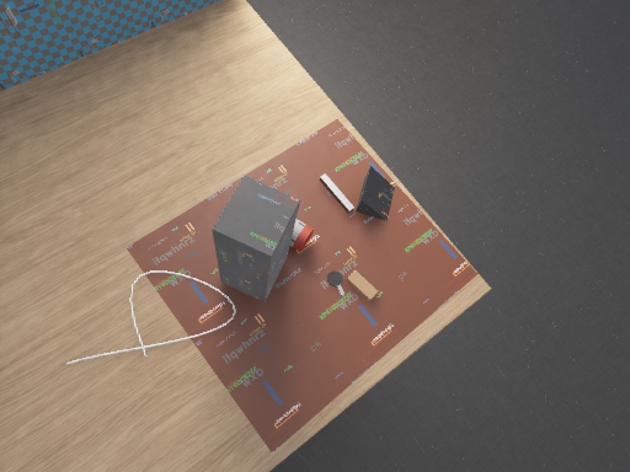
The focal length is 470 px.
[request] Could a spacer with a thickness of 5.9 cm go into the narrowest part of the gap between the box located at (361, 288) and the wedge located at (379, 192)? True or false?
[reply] True.
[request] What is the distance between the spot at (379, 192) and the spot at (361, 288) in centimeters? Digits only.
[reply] 18.9
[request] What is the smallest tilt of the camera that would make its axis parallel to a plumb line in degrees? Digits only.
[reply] 23
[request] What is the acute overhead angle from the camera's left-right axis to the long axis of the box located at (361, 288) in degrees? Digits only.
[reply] 43
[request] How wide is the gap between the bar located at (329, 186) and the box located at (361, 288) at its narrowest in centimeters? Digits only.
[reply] 11.4
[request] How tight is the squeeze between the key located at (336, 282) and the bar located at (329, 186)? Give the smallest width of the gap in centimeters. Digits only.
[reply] 11.8
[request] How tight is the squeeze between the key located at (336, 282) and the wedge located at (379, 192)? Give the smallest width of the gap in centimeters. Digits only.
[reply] 12.7
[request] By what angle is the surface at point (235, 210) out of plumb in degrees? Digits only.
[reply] 90
